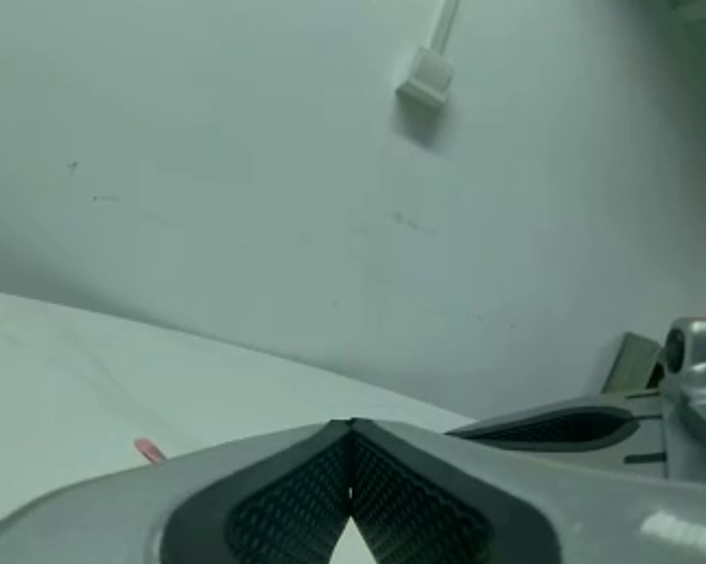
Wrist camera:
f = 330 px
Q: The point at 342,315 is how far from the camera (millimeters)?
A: It's about 628 millimeters away.
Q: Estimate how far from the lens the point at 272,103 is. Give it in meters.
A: The depth is 0.504 meters.
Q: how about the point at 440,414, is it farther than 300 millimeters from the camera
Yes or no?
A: yes
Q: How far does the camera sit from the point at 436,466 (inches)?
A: Roughly 3.0 inches.
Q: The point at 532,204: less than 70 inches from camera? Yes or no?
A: yes
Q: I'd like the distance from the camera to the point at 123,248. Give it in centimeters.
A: 48.7 centimeters from the camera.
